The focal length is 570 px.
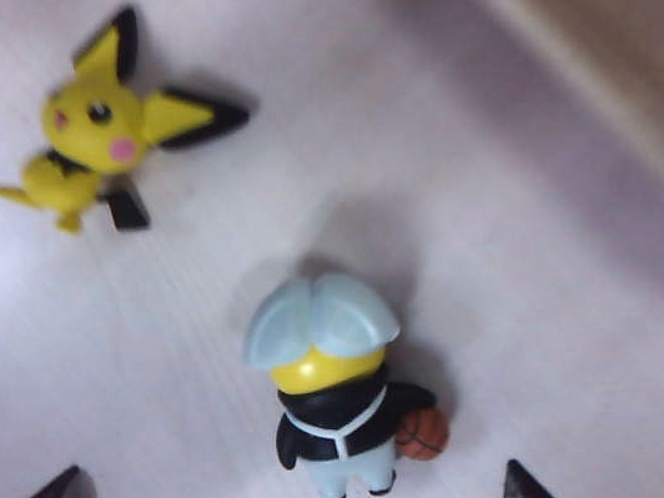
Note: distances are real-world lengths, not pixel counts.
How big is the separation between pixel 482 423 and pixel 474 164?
75mm

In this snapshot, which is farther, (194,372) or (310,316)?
(194,372)

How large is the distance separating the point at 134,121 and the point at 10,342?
0.097 meters

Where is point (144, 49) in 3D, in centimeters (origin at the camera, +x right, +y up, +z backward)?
(-6.5, 6.9, -19.9)

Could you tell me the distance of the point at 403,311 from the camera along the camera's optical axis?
0.555 feet

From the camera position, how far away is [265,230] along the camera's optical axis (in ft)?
0.601

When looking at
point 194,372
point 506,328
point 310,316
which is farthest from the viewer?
point 194,372

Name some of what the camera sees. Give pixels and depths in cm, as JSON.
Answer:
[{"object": "bee-like doll", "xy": [333, 383], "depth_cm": 14.3}]

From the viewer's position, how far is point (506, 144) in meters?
0.163

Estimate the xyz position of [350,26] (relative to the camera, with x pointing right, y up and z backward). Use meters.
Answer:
(0.006, 0.070, -0.179)

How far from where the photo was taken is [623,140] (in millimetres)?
154

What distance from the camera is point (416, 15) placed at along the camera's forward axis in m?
0.173

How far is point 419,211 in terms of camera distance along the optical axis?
169 millimetres

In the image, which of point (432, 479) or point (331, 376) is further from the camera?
point (432, 479)

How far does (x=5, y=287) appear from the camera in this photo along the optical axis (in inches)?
8.31

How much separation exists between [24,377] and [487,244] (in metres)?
0.167

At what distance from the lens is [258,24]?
18.8cm

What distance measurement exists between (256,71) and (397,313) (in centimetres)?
9.1
